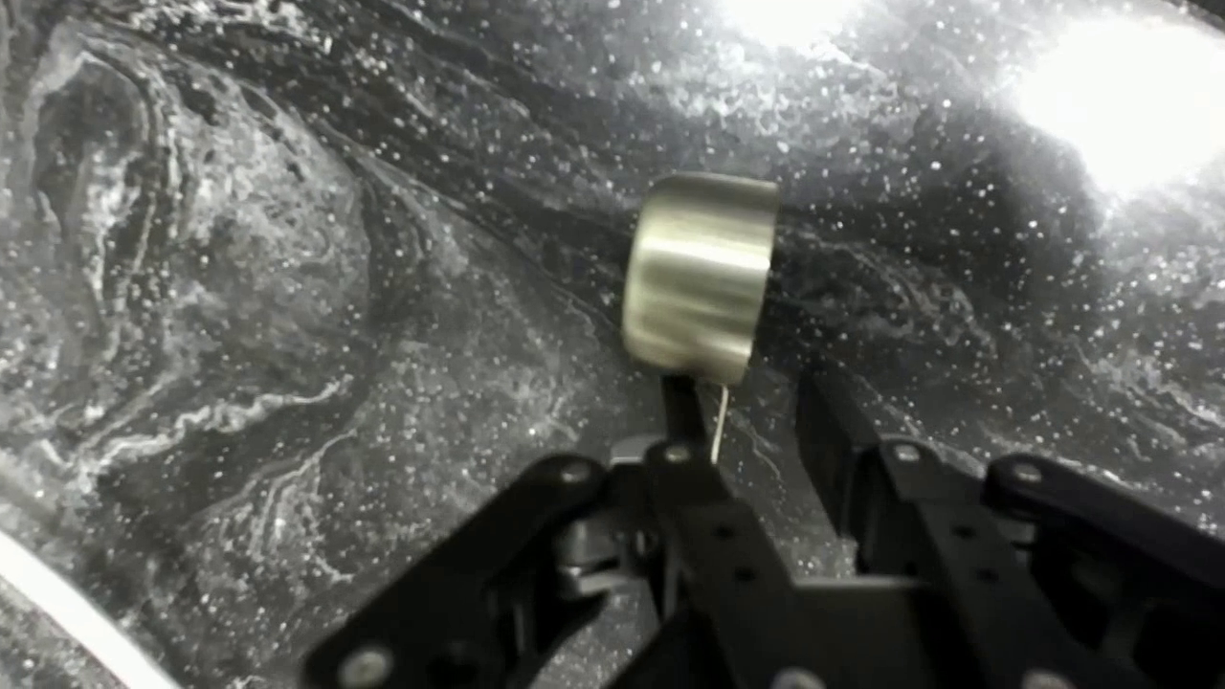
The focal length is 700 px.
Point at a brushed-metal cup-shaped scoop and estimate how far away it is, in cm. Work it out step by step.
Position in the image: (703, 277)
Edge pixels: (679, 371), (715, 174)
Span in the image = sqrt((715 - 679)**2 + (371 - 174)**2) = 200 px
Actual span ~ 4.0 cm
Distance from the camera = focal length * actual span / span in the image = 700 * 4.0 / 200 = 14.0 cm
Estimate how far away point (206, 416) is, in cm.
20.0
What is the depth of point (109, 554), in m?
0.220
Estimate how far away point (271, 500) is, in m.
0.205
